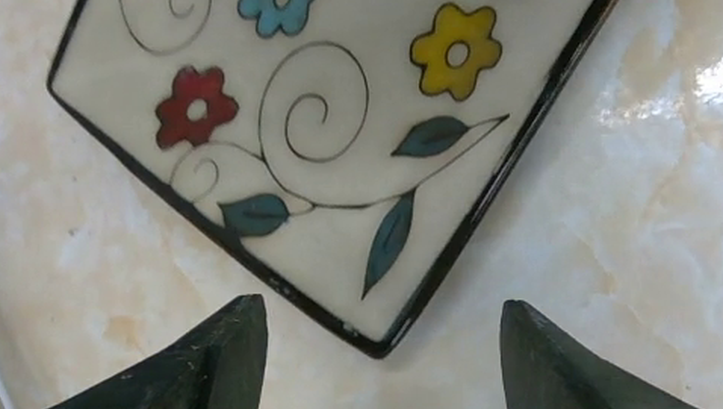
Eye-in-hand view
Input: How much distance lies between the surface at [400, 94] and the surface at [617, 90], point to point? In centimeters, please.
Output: 7.2 centimeters
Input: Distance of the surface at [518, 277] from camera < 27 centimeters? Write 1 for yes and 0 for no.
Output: 1
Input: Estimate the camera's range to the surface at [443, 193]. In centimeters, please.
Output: 21.2 centimeters
